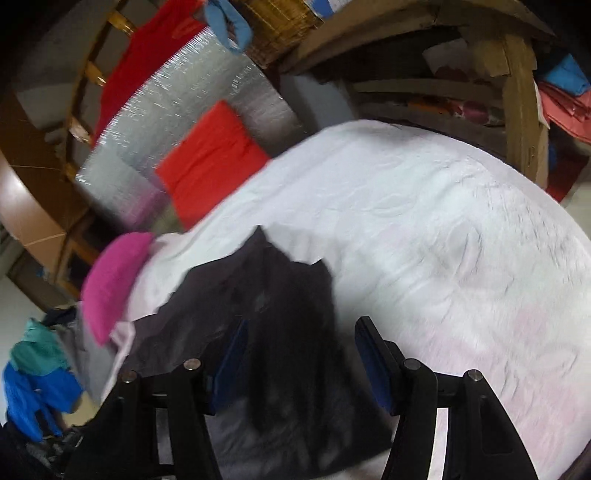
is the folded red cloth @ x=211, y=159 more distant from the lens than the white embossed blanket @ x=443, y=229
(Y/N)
Y
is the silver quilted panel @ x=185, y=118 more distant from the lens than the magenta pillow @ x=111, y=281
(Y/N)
Y
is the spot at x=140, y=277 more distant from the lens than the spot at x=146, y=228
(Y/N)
N
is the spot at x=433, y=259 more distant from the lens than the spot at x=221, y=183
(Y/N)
N
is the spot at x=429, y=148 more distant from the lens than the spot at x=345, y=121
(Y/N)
N
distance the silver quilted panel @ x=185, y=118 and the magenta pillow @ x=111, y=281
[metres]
approx. 0.674m
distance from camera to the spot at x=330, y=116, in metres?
approx. 0.848m
